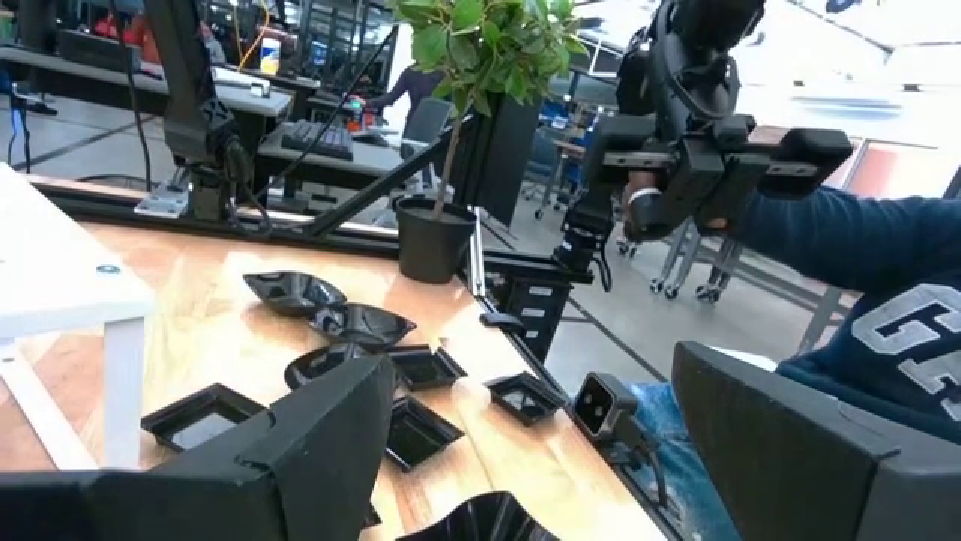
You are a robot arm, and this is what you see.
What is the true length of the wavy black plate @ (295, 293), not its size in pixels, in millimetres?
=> 87 mm
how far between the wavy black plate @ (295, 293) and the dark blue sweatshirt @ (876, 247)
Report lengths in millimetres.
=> 595 mm
